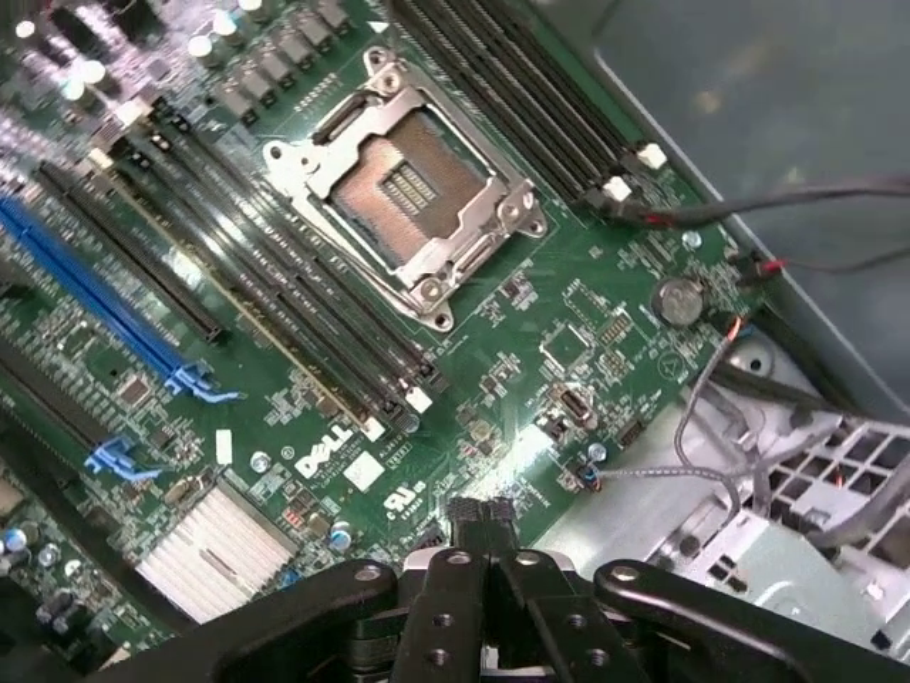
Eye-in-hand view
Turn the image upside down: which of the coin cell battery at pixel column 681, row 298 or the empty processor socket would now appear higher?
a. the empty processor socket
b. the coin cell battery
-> b
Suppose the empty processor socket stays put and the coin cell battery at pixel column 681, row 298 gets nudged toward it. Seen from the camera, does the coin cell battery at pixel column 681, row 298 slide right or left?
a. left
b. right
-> a
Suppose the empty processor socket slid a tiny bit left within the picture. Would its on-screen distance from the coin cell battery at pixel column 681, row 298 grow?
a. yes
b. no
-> a
